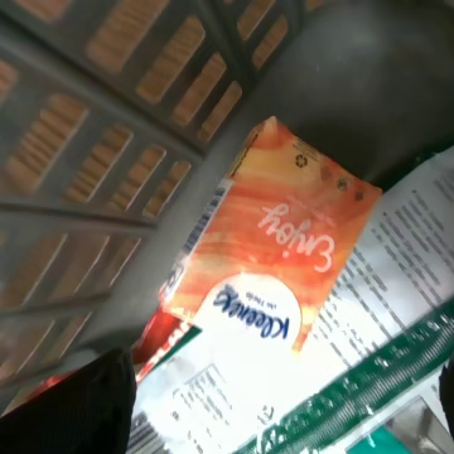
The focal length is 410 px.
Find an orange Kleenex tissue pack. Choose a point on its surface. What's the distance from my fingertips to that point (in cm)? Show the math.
Where the fingertips would meet: at (281, 372), depth ~ 9.5 cm
Orange Kleenex tissue pack: at (266, 250), depth ~ 13.9 cm
Ahead = object depth - fingertip depth = 13.9 - 9.5 = 4.4 cm
Right of the fingertips ~ -0.5 cm
Down from the fingertips ~ -2.6 cm
Distance = sqrt(ahead**2 + right**2 + down**2) = sqrt(4.4**2 + (-0.5)**2 + (-2.6)**2) = 5.1 cm
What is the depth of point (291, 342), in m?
0.144
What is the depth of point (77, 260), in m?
0.134
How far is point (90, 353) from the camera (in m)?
0.173
